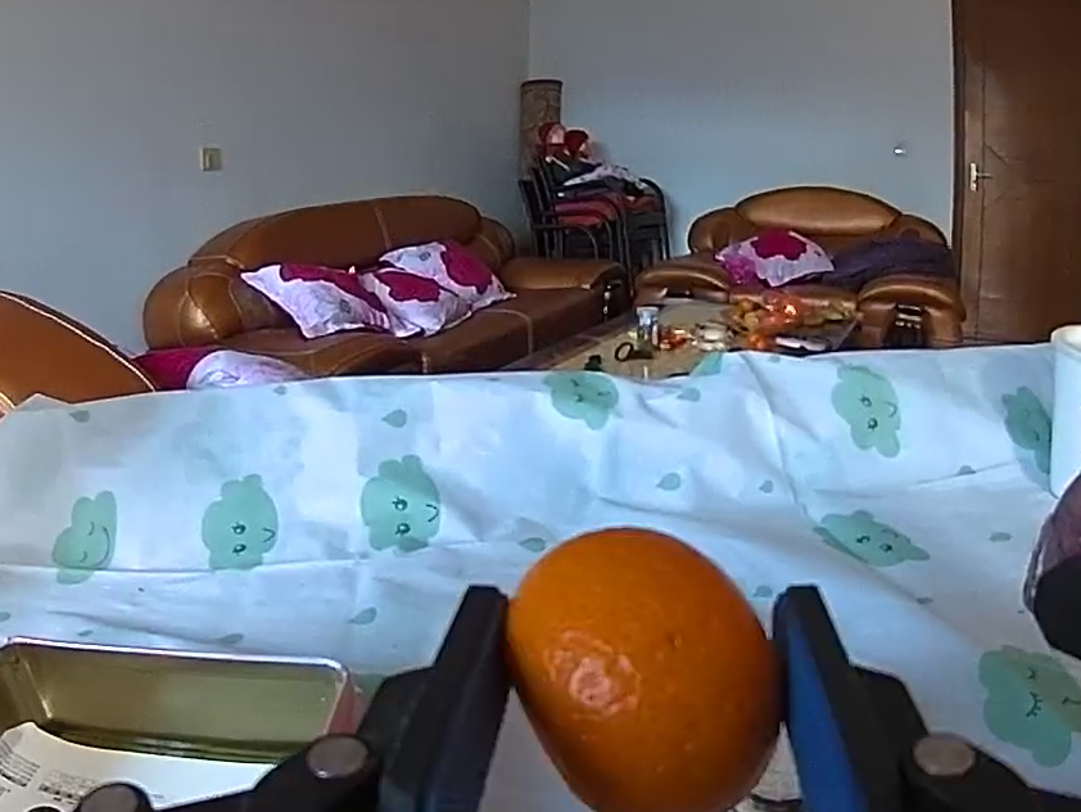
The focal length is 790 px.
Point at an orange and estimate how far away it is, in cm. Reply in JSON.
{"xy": [646, 668], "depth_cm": 9.8}
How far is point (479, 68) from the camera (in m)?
4.11
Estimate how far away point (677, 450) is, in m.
0.44
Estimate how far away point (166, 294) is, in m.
2.29
